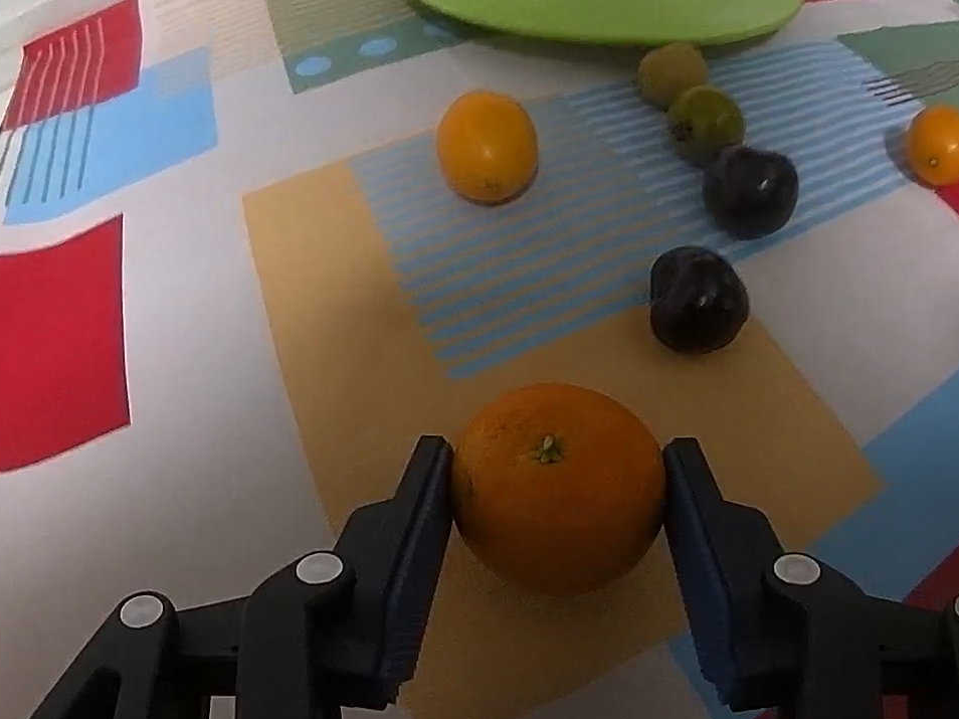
If this camera image were flipped horizontally once, which side of the dark plum would the small orange at x=487, y=145 be on: left or right?
Right.
Would it be a mistake to describe the dark plum as being to the right of the small orange at x=487, y=145 in this photo?
No.
To push the patchwork cloth at x=62, y=339 off the farther of the photo's left and right edges, which side of it do I poke, left or right?
Left.
